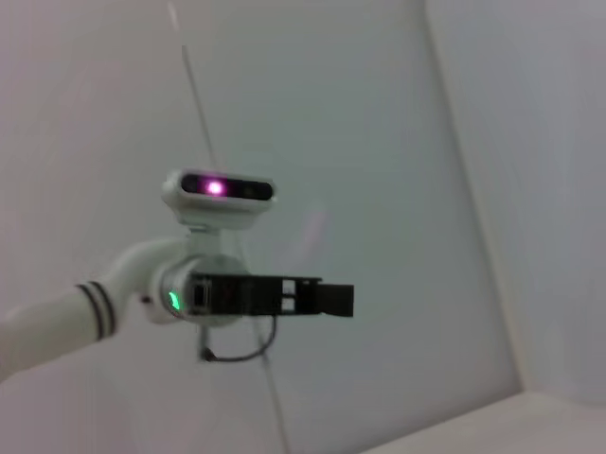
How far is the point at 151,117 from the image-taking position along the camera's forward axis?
777mm

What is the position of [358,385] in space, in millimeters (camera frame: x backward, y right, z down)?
(-830, 71, 227)

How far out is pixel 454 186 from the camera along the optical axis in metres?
0.88

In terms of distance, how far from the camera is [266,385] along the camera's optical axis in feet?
2.61

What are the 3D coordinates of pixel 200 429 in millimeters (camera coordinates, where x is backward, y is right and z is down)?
(-764, -145, 267)

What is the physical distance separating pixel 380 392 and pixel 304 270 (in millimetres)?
211

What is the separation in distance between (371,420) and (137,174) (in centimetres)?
47.7

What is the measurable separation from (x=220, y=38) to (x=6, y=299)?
1.470 ft

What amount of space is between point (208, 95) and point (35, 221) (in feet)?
0.93

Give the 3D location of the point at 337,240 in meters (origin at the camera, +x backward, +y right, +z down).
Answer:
(-0.838, 0.041, 0.018)

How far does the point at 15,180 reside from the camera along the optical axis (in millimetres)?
729

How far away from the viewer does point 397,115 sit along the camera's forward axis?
87.1 centimetres

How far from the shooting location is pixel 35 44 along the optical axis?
747 mm

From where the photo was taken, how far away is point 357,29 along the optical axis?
2.843 feet

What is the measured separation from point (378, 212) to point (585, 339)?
0.32m

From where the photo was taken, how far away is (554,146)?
730 mm

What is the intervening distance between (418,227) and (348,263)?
12.3 centimetres

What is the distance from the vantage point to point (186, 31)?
0.81m
